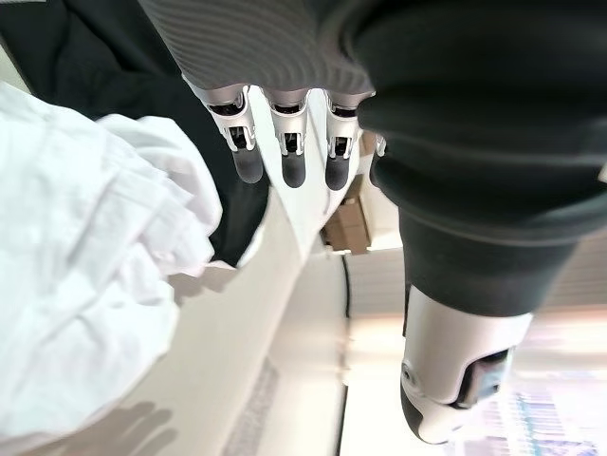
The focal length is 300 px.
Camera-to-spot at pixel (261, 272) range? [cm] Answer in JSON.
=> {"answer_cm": 52.8}
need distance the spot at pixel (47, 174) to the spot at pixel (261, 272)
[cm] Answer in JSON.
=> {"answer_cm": 32.6}
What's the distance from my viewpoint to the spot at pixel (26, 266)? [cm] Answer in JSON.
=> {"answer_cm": 24.4}
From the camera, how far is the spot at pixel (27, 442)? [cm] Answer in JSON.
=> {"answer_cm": 26.9}
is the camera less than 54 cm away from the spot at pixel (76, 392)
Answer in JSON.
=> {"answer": true}
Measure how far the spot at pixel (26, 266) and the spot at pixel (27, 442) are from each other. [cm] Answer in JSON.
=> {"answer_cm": 17.0}
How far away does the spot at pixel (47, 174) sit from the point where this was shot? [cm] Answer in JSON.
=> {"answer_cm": 25.1}
